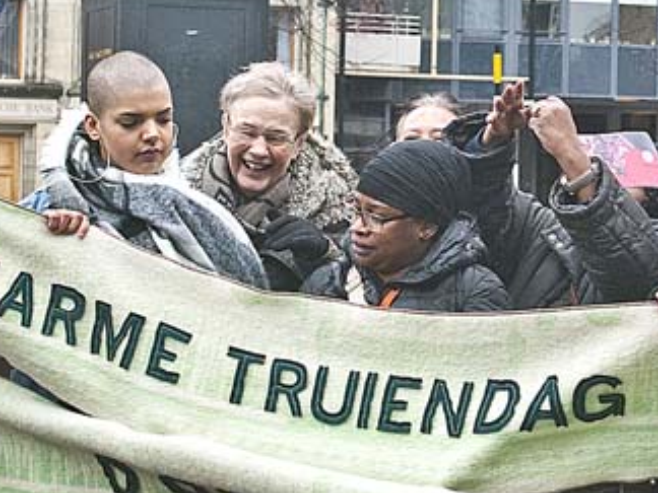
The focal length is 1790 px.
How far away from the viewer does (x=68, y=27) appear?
38687 mm

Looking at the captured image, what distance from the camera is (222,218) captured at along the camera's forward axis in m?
4.70

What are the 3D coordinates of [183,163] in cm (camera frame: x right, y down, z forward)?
(-45, -26, 554)

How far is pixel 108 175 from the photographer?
15.1ft

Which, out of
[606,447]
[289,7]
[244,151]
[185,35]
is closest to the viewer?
[606,447]

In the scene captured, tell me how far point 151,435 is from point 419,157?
95 cm

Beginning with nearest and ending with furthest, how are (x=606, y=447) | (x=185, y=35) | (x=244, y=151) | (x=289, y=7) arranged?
(x=606, y=447) → (x=244, y=151) → (x=185, y=35) → (x=289, y=7)

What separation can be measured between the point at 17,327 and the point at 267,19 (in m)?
7.46

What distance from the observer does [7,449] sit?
4.58 meters

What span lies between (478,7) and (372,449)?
129ft

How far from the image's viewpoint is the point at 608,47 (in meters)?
43.5

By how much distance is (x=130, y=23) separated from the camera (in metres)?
11.6

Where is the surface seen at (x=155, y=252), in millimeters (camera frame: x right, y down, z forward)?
(-438, 14, 4537)

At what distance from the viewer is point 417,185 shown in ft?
14.5

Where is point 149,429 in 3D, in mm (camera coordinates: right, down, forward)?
(-436, 443, 4394)

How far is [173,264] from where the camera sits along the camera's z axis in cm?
444

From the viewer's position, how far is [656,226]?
489cm

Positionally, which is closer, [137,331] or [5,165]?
[137,331]

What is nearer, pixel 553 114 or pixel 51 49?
pixel 553 114

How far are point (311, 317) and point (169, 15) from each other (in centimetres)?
749

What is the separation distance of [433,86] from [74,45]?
8.78 m

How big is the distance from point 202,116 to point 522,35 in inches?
1263

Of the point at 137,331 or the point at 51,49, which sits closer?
the point at 137,331
